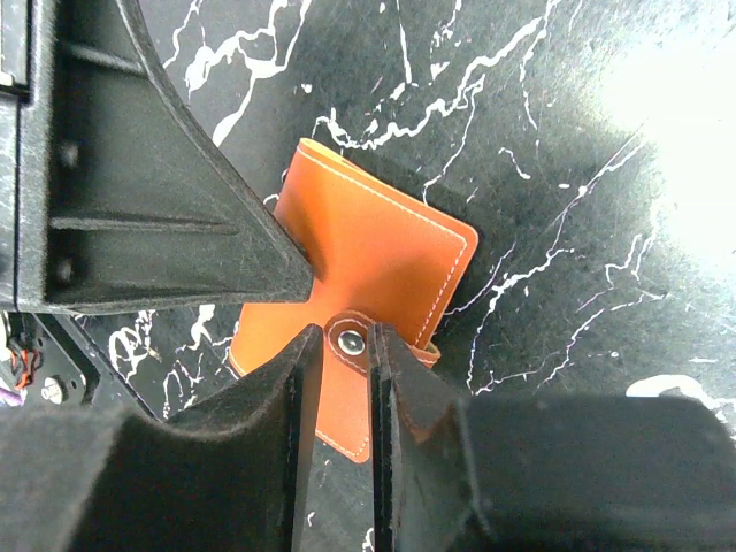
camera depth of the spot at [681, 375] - 13.5 centimeters
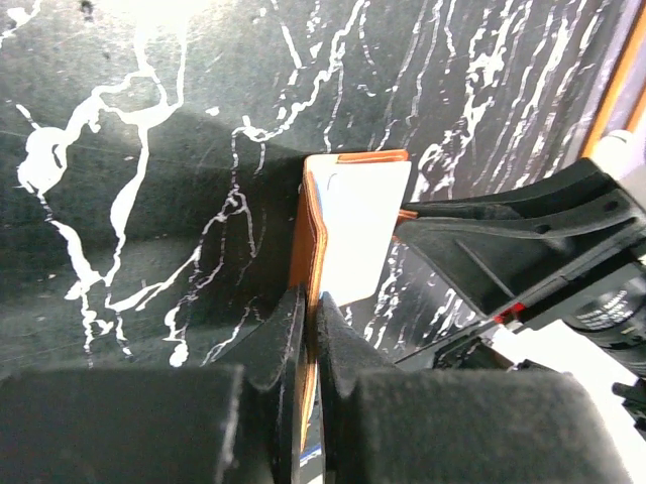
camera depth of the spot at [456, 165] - 29.5 centimeters
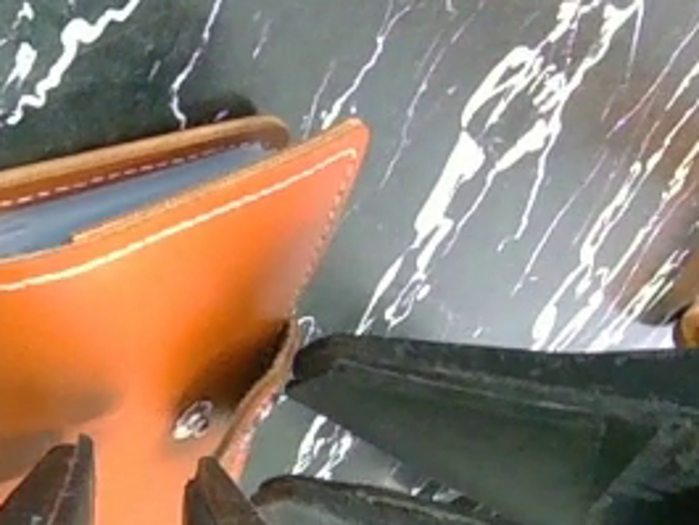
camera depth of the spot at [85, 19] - 12.5 centimeters
